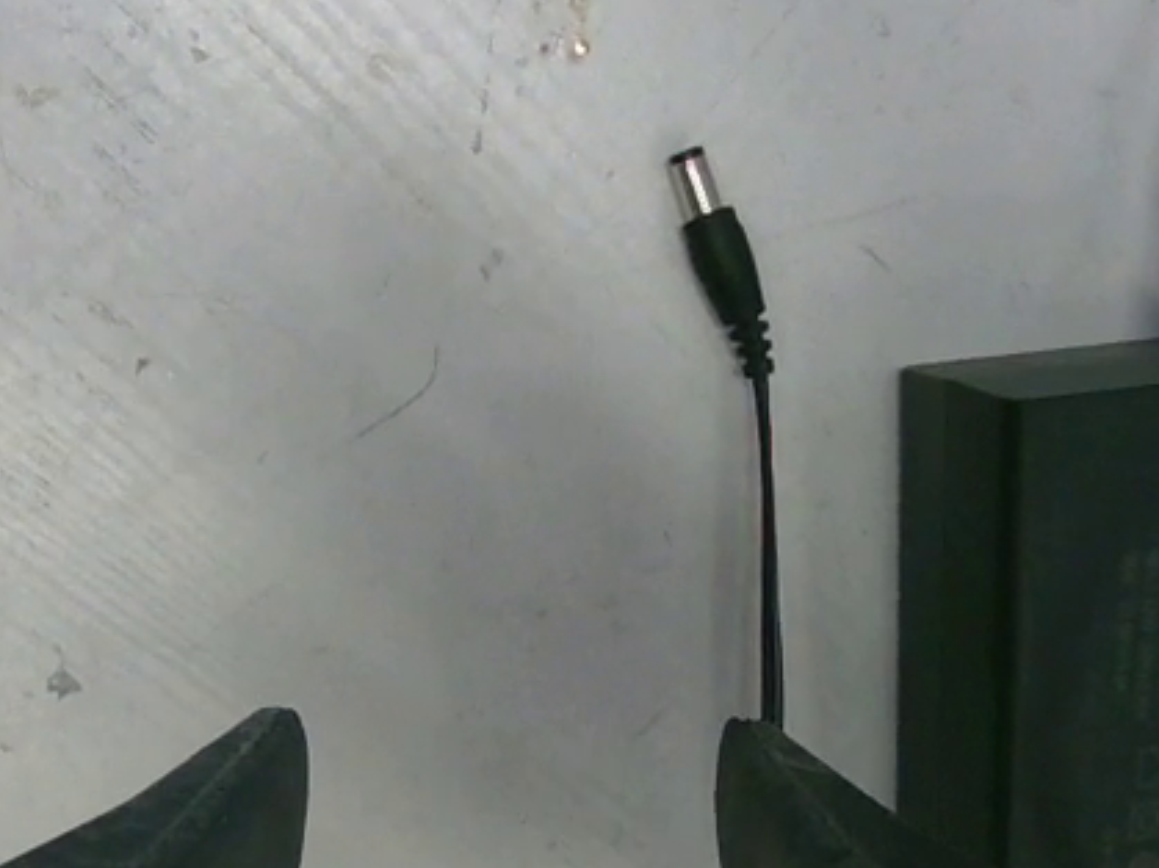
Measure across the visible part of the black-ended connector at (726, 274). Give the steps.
Physical size ≈ 3.5 cm
Opposite edges: (685, 150), (760, 375)
Size in pixels = √((760 − 685)² + (375 − 150)²) = 237 px
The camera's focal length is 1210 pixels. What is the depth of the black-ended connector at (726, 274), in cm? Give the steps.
Depth = focal length × physical size / size in pixels = 1210 × 3.5 / 237 = 17.9 cm
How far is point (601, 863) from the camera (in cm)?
21.2
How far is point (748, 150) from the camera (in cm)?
17.8
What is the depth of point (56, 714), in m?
0.190
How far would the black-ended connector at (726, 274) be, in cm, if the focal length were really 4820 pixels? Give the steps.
Depth = focal length × physical size / size in pixels = 4820 × 3.5 / 237 = 71.2 cm
